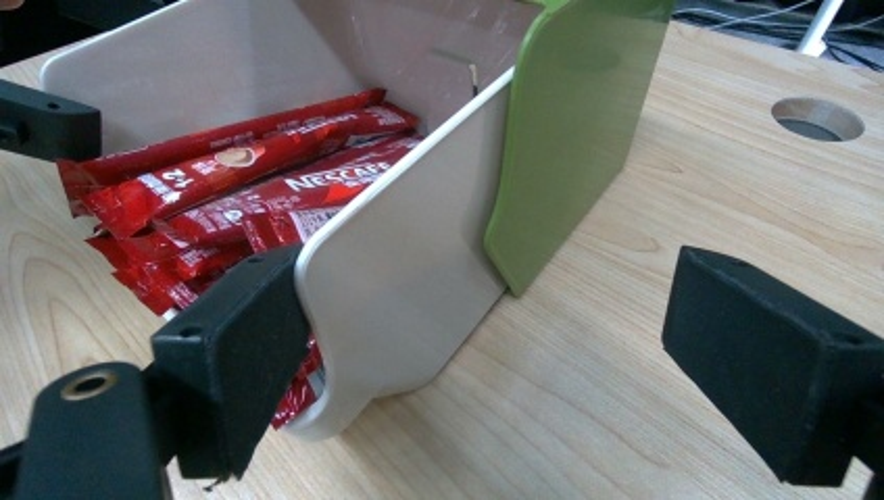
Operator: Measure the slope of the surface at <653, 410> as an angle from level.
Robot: about 0 deg
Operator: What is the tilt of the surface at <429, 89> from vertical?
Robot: about 7 deg
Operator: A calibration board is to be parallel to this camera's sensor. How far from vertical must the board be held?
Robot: about 49 deg
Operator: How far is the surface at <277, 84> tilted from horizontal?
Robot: about 85 deg
